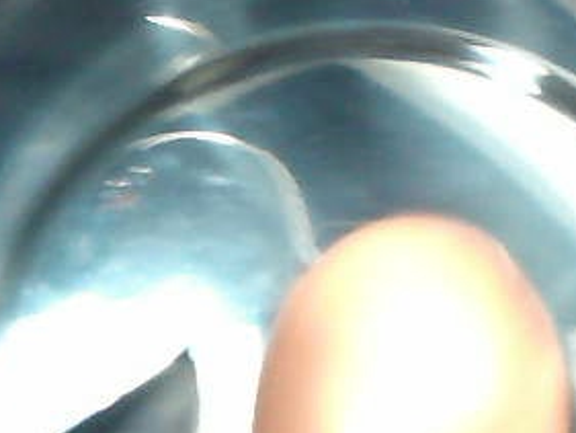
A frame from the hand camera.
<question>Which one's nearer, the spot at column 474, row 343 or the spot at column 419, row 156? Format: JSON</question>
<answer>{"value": "spot at column 474, row 343"}</answer>
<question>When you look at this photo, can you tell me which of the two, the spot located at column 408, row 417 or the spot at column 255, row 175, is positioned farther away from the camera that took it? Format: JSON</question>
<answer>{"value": "spot at column 255, row 175"}</answer>
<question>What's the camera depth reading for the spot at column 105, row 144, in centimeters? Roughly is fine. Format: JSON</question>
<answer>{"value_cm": 18}</answer>
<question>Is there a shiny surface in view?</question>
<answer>Yes, there is a shiny, silvery surface in view.</answer>
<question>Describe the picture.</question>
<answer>A blurry, overexposed close-up shows a smooth, rounded, pale orange object in front of a shiny, curved, silvery surface.</answer>
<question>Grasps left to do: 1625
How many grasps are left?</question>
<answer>There are 1625 grasps left to do.</answer>
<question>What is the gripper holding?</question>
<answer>Can't tell; no gripper clearly visible</answer>
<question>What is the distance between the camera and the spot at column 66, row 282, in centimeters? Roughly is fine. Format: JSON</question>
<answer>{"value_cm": 18}</answer>
